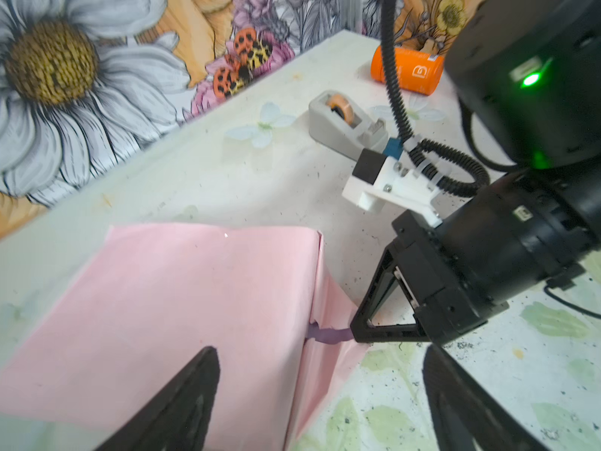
The horizontal offset in the image from the tool tip to the grey tape dispenser at (342,121) is 1.2 in right.
The gripper-frame vertical offset from the gripper line to the grey tape dispenser at (342,121) comes out to 1.6 in up.
The range from the camera to the grey tape dispenser at (342,121) is 13.7 in.
